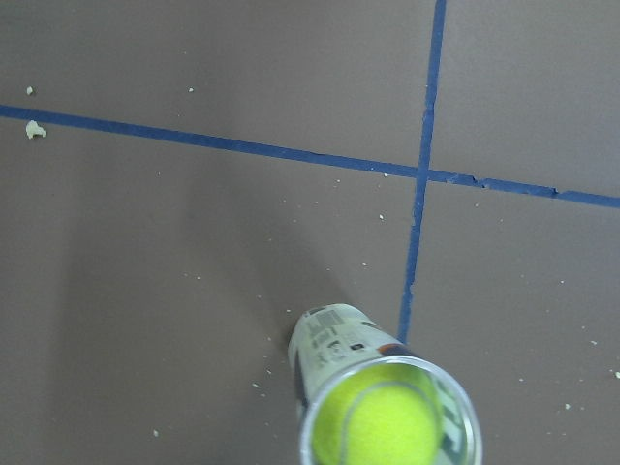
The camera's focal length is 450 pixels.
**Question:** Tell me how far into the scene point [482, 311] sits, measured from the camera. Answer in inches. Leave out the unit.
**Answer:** 16.1

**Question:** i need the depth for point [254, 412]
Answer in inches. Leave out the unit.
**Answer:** 15.4

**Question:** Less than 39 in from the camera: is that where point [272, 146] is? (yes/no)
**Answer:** Yes.

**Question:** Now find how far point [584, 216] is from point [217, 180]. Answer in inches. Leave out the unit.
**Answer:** 13.3

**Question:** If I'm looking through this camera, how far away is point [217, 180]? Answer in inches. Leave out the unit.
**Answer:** 15.5

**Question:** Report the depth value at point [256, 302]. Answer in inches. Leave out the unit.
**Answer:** 15.5

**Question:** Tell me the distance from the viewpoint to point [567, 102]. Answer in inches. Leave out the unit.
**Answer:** 16.5

